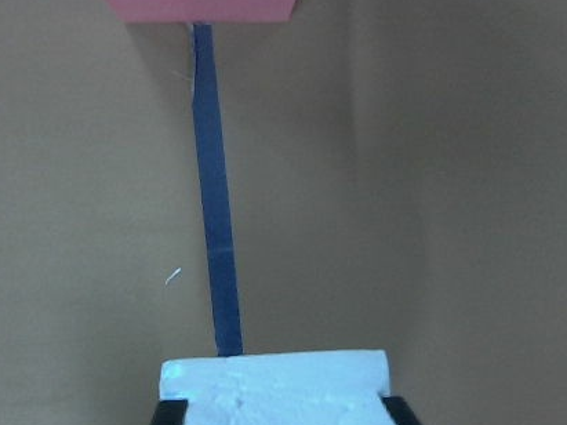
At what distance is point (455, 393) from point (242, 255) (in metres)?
0.095

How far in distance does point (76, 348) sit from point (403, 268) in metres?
0.124

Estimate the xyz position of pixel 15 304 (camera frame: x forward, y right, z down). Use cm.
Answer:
(22.8, -9.8, 3.4)

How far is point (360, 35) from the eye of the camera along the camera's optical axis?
0.230 m

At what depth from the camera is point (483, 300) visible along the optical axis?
242mm

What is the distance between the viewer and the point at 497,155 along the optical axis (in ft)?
0.781

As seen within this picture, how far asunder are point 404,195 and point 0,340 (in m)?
0.157

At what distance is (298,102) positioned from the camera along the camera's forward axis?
0.230 meters

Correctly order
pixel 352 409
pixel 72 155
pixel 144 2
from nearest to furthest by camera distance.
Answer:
pixel 352 409 → pixel 144 2 → pixel 72 155

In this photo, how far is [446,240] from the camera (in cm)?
23.9

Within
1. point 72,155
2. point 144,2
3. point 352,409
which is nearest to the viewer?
point 352,409

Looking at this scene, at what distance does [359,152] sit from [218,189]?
0.053 metres

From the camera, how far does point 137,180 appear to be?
0.748 feet

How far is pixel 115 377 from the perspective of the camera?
9.18 inches

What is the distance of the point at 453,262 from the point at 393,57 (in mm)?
78

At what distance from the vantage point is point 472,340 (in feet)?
0.797

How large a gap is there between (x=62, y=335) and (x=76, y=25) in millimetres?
113

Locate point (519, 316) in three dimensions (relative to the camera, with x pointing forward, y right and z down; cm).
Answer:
(24.4, 8.6, 3.8)

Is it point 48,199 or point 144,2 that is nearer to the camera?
point 144,2

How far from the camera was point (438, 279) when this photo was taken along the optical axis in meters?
0.240

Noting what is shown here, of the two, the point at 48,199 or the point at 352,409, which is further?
the point at 48,199

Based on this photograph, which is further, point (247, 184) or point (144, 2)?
point (247, 184)

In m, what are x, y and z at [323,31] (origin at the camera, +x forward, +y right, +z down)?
(0.229, 0.014, -0.065)
